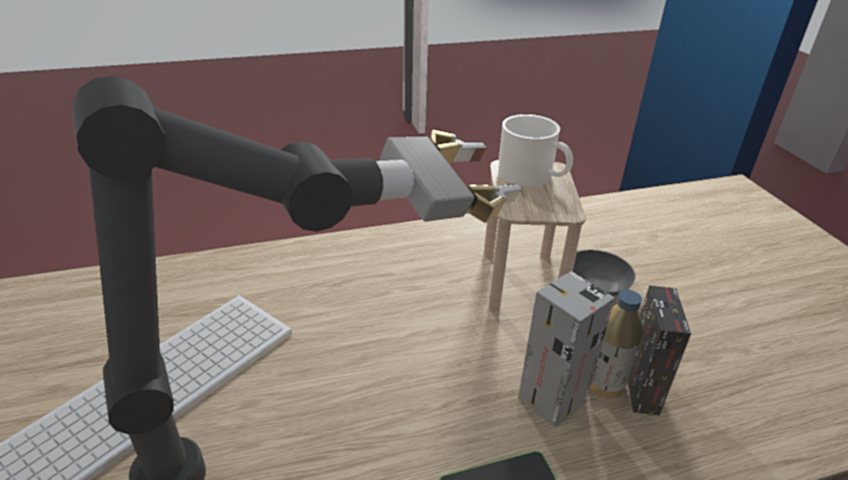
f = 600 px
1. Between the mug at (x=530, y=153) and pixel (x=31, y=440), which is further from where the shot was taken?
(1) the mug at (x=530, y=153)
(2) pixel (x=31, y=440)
1
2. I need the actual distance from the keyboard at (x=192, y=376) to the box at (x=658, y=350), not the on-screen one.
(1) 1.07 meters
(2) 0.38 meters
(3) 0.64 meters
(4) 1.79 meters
3
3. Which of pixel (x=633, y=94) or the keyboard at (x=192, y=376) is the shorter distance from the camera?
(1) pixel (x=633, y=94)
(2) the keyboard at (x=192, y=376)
2
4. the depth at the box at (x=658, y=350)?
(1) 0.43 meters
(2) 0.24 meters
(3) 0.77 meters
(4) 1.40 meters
3
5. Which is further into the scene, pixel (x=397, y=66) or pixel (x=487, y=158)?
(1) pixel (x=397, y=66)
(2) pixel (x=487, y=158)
1
